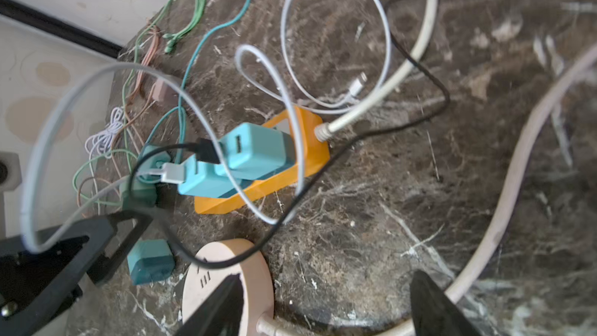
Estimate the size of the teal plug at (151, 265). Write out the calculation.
Physical size ≈ 4.9 cm
Edges: (147, 240), (154, 281)
Size in pixels = sqrt((154 - 147)^2 + (281 - 240)^2) = 42 px
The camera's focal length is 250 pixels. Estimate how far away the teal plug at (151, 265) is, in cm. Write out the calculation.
Distance from the camera = focal length * physical size / size in pixels = 250 * 4.9 / 42 = 29.2 cm
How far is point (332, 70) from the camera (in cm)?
23.3
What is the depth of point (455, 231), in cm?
15.3
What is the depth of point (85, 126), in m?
0.64
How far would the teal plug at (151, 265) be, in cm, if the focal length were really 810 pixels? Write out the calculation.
Distance from the camera = focal length * physical size / size in pixels = 810 * 4.9 / 42 = 94.5 cm
